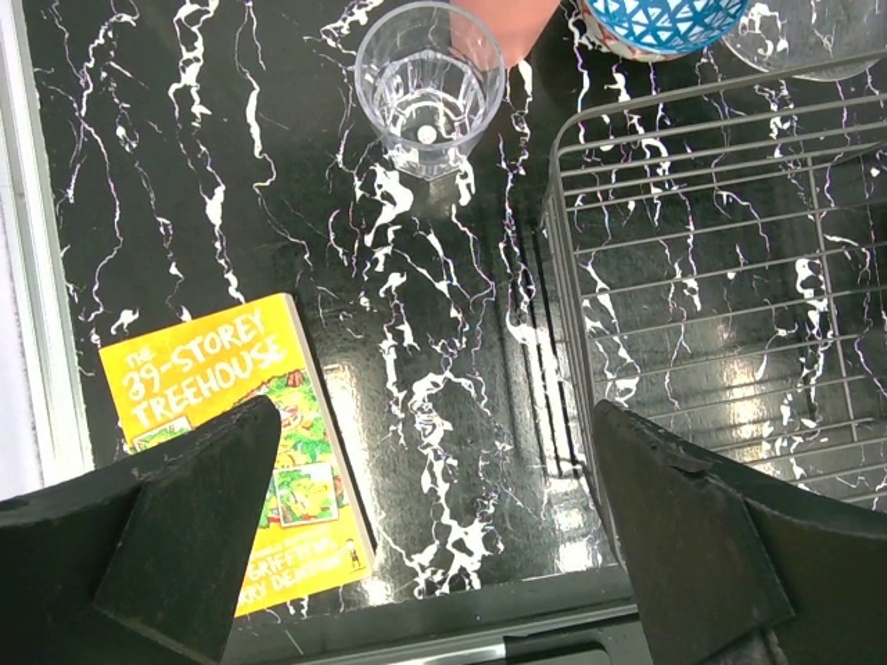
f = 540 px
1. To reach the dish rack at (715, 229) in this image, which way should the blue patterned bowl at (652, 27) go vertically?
down
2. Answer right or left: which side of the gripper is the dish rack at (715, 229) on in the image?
right
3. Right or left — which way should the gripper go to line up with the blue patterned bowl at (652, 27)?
right
